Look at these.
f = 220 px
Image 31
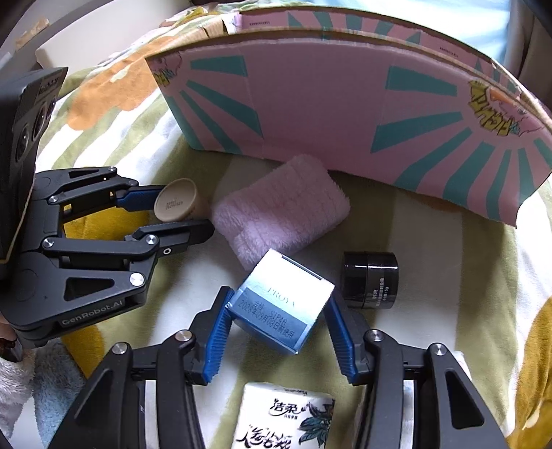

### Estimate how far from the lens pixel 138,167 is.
0.212 metres

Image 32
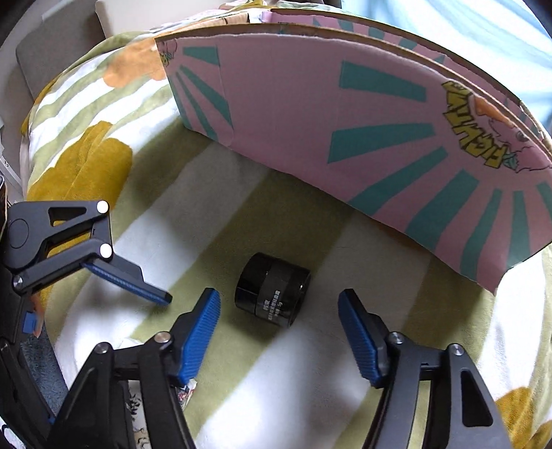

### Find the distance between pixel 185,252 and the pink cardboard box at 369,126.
0.135 metres

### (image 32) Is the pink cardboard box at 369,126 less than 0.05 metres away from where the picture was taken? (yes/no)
no

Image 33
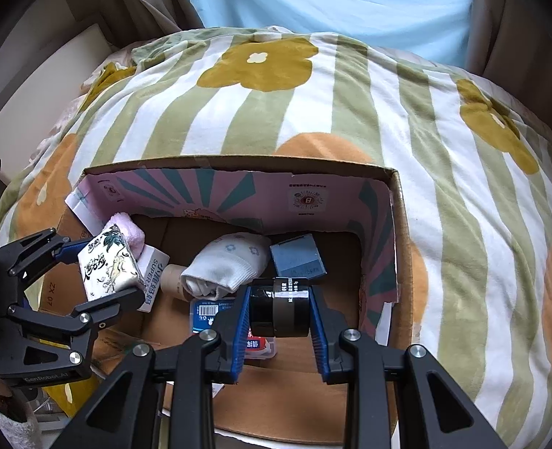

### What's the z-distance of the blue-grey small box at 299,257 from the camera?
0.179 metres

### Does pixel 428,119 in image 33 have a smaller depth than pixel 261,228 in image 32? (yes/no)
no

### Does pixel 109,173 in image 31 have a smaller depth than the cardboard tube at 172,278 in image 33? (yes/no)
yes

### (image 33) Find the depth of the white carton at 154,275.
0.197 metres

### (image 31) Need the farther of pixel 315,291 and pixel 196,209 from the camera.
pixel 196,209

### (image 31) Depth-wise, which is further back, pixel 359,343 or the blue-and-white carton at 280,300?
the blue-and-white carton at 280,300

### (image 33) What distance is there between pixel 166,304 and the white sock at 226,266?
0.097 metres

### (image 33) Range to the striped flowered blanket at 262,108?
0.304 metres

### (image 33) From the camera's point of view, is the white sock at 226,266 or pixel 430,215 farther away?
pixel 430,215

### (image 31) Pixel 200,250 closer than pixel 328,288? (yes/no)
no

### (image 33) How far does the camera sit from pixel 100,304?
0.100 metres

